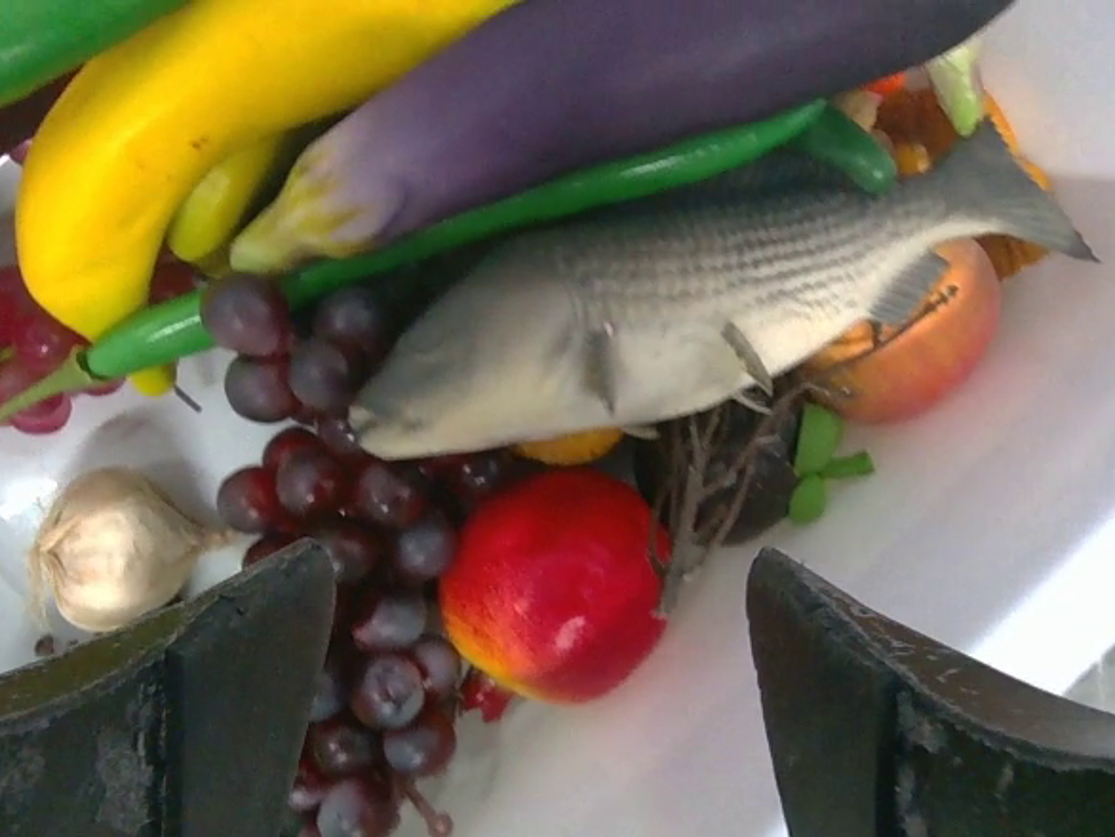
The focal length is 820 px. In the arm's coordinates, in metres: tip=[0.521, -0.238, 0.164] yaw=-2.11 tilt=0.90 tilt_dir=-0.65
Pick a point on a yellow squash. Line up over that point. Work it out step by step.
Yellow squash: pixel (238, 67)
Spot straight below the gripper: (510, 524)
Error right in the image ≈ -0.066 m
Error up in the image ≈ 0.108 m
Image right, in the arm's axes = (cos(yaw), sin(yaw)) = (cos(-2.11), sin(-2.11)) = (-0.513, -0.858)
Image up, in the arm's axes = (-sin(yaw), cos(yaw)) = (0.858, -0.513)
Move = error right × image right + error up × image up = -0.066 × (-0.513, -0.858) + 0.108 × (0.858, -0.513) = (0.127, 0.001) m
New position = tip + move = (0.521, -0.238) + (0.127, 0.001) = (0.648, -0.237) m
Length of the move = √(0.127² + 0.001²) = 0.127 m
Already lined up (within 0.02 m)? 0.127 ≥ 0.02, so no
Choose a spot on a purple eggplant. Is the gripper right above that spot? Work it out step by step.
Purple eggplant: pixel (581, 80)
Spot straight below the gripper: (510, 524)
Error right in the image ≈ 0.012 m
Error up in the image ≈ 0.101 m
Image right, in the arm's axes = (cos(yaw), sin(yaw)) = (cos(-2.11), sin(-2.11)) = (-0.513, -0.858)
Image up, in the arm's axes = (-sin(yaw), cos(yaw)) = (0.858, -0.513)
Move = error right × image right + error up × image up = 0.012 × (-0.513, -0.858) + 0.101 × (0.858, -0.513) = (0.081, -0.062) m
New position = tip + move = (0.521, -0.238) + (0.081, -0.062) = (0.602, -0.300) m
Length of the move = √(0.081² + (-0.062)²) = 0.102 m
Lined up (within 0.02 m)? 0.102 ≥ 0.02, so no
